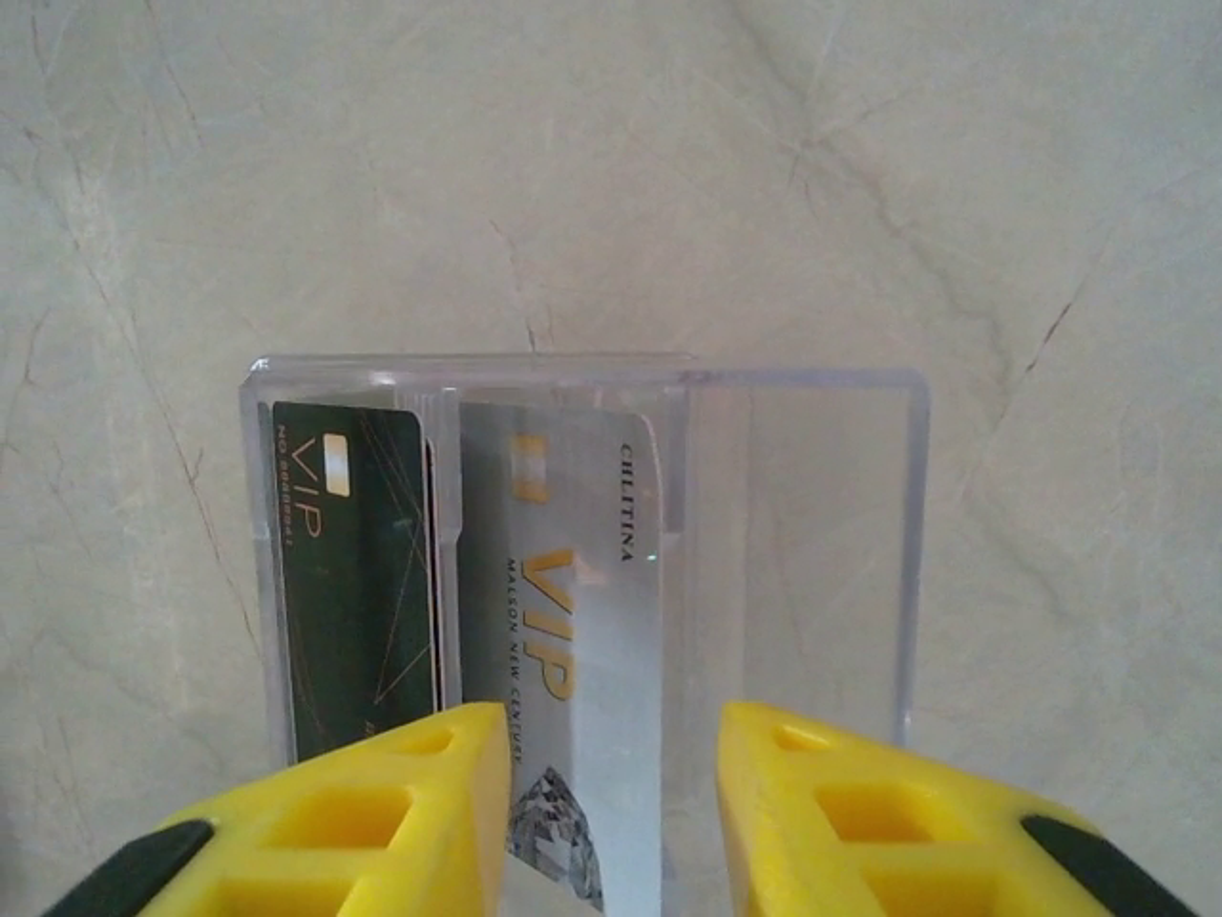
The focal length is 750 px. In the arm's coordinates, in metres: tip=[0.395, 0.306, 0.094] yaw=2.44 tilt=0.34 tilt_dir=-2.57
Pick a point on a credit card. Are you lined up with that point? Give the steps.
Credit card: pixel (558, 545)
Going straight down, the gripper lands at: (598, 673)
Error right in the picture ≈ -0.006 m
Error up in the picture ≈ 0.019 m
Picture right, in the arm's axes = (cos(yaw), sin(yaw)) = (cos(2.44), sin(2.44)) = (-0.764, 0.645)
Picture up, in the arm's axes = (-sin(yaw), cos(yaw)) = (-0.645, -0.764)
Move = error right × picture right + error up × picture up = -0.006 × (-0.764, 0.645) + 0.019 × (-0.645, -0.764) = (-0.008, -0.018) m
Target = tip + move = (0.395, 0.306) + (-0.008, -0.018) = (0.387, 0.288) m
Distance to move = √((-0.008)² + (-0.018)²) = 0.01970 m
Lined up (within 0.02 m)? 0.01970 < 0.02, so yes
